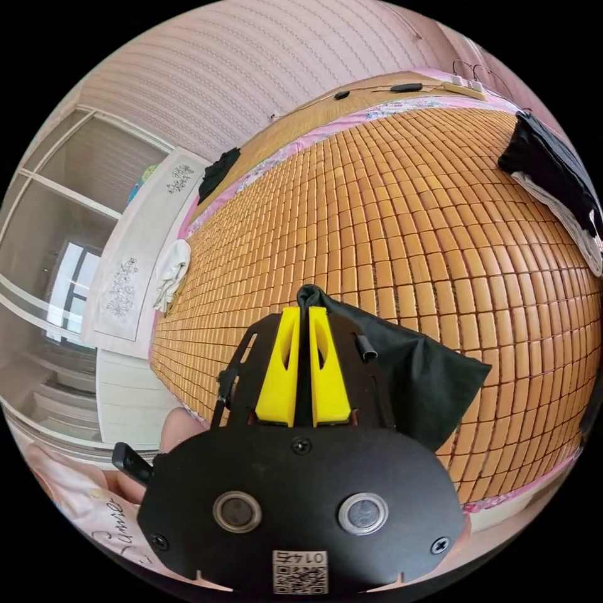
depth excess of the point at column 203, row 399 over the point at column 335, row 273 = 10.0 centimeters
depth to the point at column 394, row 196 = 20.8 centimeters
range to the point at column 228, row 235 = 47.8 centimeters
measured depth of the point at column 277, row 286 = 29.1 centimeters
